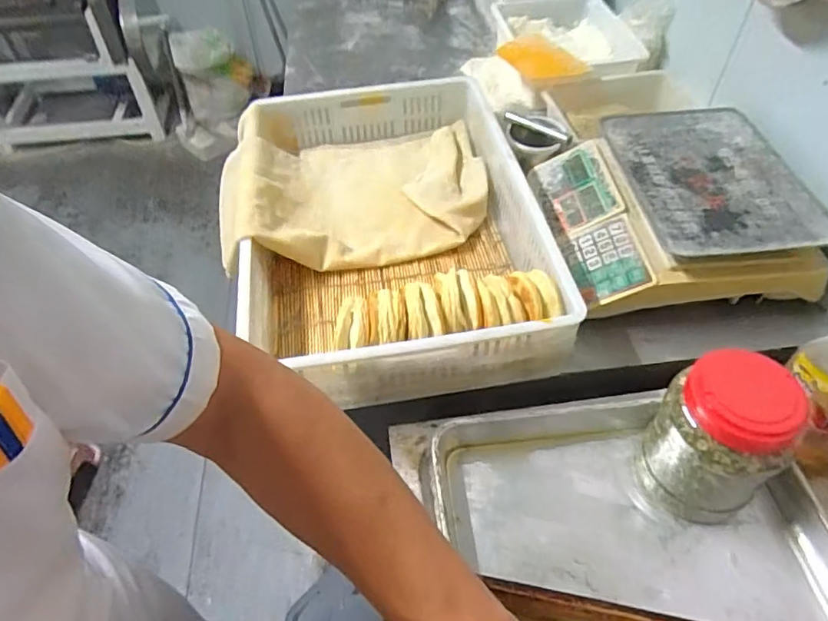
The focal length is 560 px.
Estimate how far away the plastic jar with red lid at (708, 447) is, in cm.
60.0
